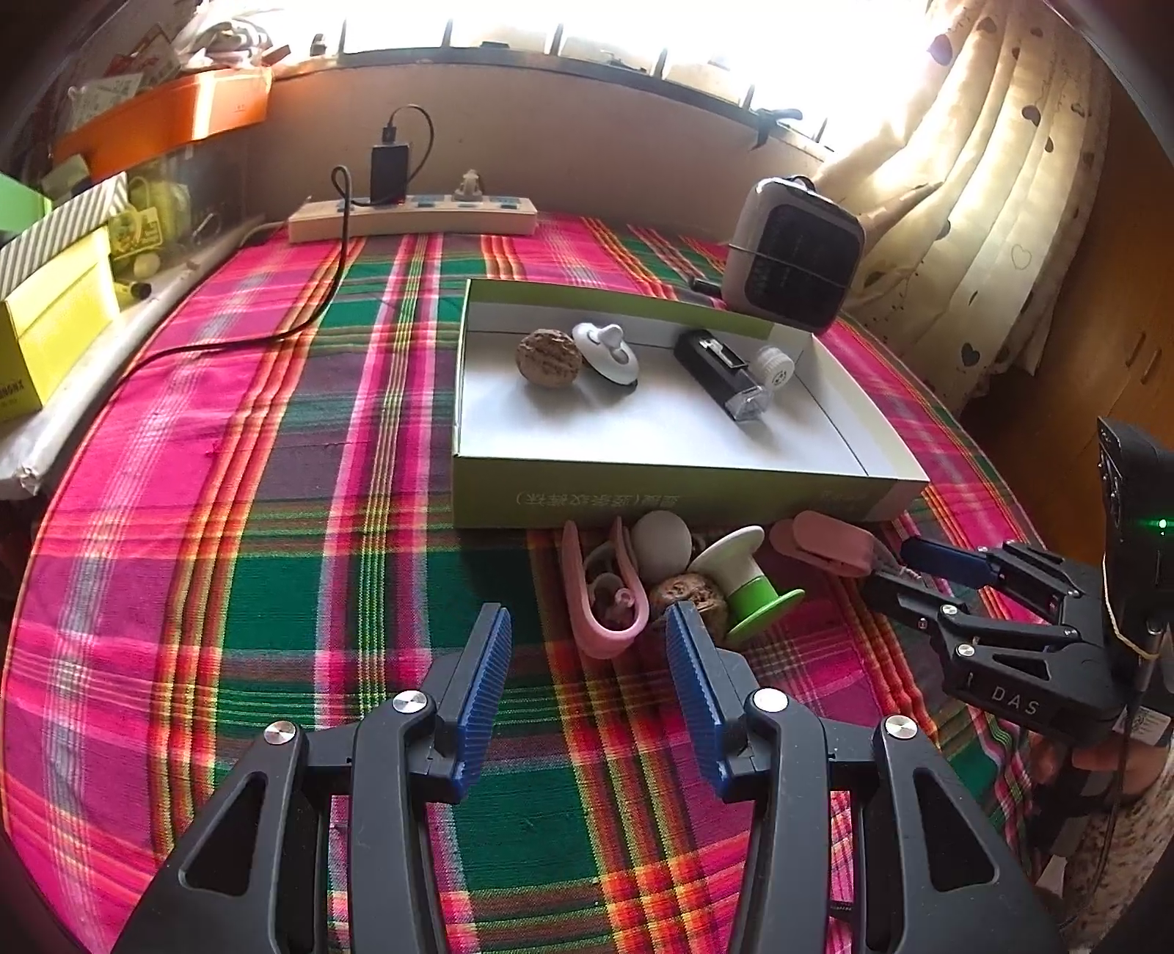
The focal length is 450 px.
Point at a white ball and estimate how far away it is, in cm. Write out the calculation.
Position in the image: (662, 541)
Opposite edges: (635, 553), (691, 538)
Apparent size = sqrt((691 - 635)^2 + (553 - 538)^2) = 58 px
True size: about 2.0 cm
Depth = focal length * true size / apparent size = 450 * 2.0 / 58 = 15.5 cm
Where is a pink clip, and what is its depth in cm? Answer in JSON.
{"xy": [596, 641], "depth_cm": 13.0}
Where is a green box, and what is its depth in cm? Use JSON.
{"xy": [580, 468], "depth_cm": 14.8}
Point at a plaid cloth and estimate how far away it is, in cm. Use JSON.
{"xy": [250, 551], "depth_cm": 13.3}
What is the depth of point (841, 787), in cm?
6.2
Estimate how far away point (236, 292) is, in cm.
24.4
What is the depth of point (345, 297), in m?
0.255
